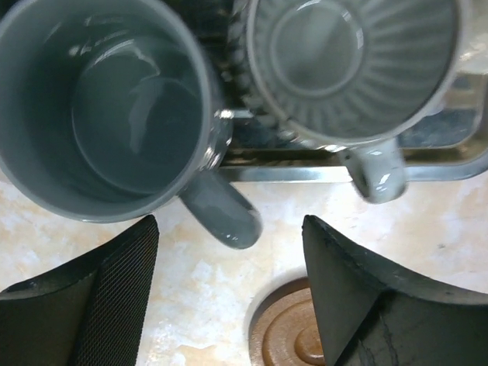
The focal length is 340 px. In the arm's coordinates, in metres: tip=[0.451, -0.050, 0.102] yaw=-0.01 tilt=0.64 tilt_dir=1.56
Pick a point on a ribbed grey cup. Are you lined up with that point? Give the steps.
Ribbed grey cup: pixel (354, 63)
Where the gripper would land if lowered vertically: (229, 223)
Gap right in the image ≈ 0.073 m
Gap up in the image ≈ 0.076 m
Image right, in the arm's axes = (cos(yaw), sin(yaw)) = (cos(-0.01), sin(-0.01)) = (1.000, -0.010)
Image up, in the arm's axes = (-sin(yaw), cos(yaw)) = (0.010, 1.000)
Move = gap right · image right + gap up · image up = 0.073 · (1.000, -0.010) + 0.076 · (0.010, 1.000) = (0.074, 0.075) m
Goal = tip + move = (0.451, -0.050) + (0.074, 0.075) = (0.525, 0.025) m
Distance to move = √(0.074² + 0.075²) = 0.105 m
Lined up (within 0.02 m)? 0.105 ≥ 0.02, so no
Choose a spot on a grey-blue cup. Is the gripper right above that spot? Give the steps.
Grey-blue cup: pixel (93, 102)
Where the gripper would land if lowered vertically: (229, 223)
Gap right in the image ≈ -0.078 m
Gap up in the image ≈ 0.052 m
Image right, in the arm's axes = (cos(yaw), sin(yaw)) = (cos(-0.01), sin(-0.01)) = (1.000, -0.010)
Image up, in the arm's axes = (-sin(yaw), cos(yaw)) = (0.010, 1.000)
Move = gap right · image right + gap up · image up = -0.078 · (1.000, -0.010) + 0.052 · (0.010, 1.000) = (-0.077, 0.053) m
Goal = tip + move = (0.451, -0.050) + (-0.077, 0.053) = (0.374, 0.003) m
Distance to move = √((-0.077)² + 0.053²) = 0.093 m
Lined up (within 0.02 m)? 0.093 ≥ 0.02, so no
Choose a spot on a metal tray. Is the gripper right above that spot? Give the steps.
Metal tray: pixel (438, 172)
Where the gripper would land if lowered vertically: (229, 223)
Gap right in the image ≈ 0.134 m
Gap up in the image ≈ 0.010 m
Image right, in the arm's axes = (cos(yaw), sin(yaw)) = (cos(-0.01), sin(-0.01)) = (1.000, -0.010)
Image up, in the arm's axes = (-sin(yaw), cos(yaw)) = (0.010, 1.000)
Move = gap right · image right + gap up · image up = 0.134 · (1.000, -0.010) + 0.010 · (0.010, 1.000) = (0.134, 0.009) m
Goal = tip + move = (0.451, -0.050) + (0.134, 0.009) = (0.585, -0.041) m
Distance to move = √(0.134² + 0.009²) = 0.134 m
Lined up (within 0.02 m)? 0.134 ≥ 0.02, so no
